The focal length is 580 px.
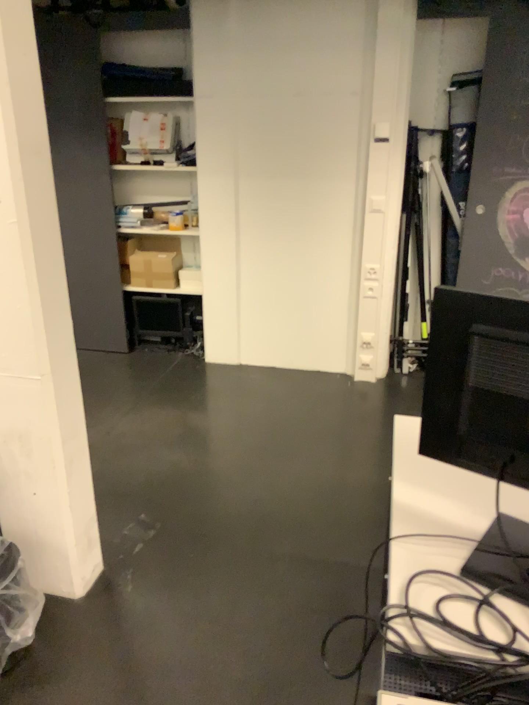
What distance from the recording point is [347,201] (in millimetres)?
3396

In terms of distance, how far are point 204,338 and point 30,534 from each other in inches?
85.0

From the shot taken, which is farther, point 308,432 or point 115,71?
point 115,71

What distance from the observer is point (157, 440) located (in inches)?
117

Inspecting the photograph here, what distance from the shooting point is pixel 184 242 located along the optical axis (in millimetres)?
4027

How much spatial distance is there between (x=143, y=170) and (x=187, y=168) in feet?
0.98

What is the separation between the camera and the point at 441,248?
3668mm

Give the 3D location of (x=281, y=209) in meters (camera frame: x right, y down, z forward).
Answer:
(0.11, -0.82, 3.51)

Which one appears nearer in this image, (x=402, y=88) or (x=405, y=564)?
(x=405, y=564)

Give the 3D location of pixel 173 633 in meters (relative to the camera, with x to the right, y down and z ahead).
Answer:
(-0.28, 0.91, 1.83)

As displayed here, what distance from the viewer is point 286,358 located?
384 cm

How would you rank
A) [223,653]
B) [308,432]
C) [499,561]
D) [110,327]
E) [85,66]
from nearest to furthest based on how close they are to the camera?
[499,561] < [223,653] < [308,432] < [85,66] < [110,327]

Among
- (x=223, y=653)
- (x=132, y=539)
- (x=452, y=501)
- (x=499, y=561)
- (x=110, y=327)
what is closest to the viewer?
(x=499, y=561)

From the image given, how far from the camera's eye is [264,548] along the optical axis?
2.22 metres

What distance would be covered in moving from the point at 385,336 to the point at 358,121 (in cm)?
134

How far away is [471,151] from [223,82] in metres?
1.46

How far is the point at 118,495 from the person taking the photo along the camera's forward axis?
8.29 ft

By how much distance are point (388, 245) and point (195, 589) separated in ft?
7.51

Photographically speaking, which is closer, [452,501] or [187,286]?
[452,501]

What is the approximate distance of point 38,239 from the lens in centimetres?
159

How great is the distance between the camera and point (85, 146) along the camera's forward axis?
370 cm

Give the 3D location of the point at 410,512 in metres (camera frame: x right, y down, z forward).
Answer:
(0.31, 0.35, 1.23)

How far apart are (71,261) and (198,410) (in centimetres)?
146
